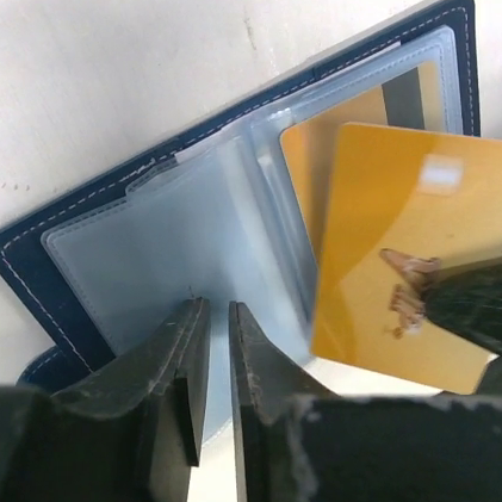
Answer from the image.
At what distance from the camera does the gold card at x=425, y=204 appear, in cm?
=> 13.1 centimetres
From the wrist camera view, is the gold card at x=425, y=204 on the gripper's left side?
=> no
